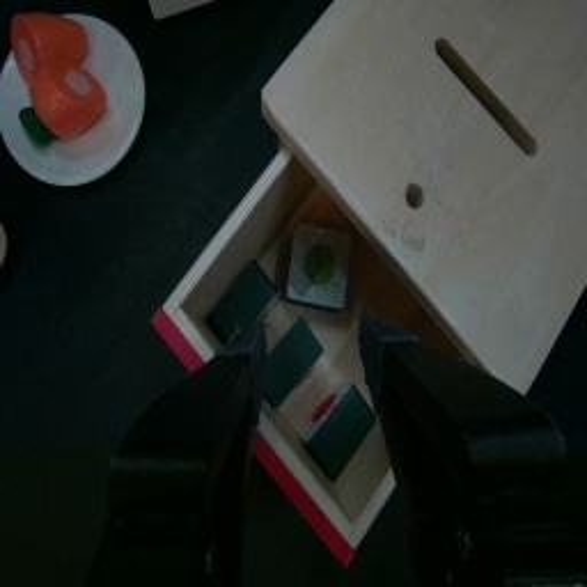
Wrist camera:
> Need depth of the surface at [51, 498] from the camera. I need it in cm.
21.5
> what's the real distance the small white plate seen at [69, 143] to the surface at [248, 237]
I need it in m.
0.159
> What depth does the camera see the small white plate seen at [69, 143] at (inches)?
9.8
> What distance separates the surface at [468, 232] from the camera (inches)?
6.0
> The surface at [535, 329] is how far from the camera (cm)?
15.0
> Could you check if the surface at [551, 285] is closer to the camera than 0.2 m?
yep
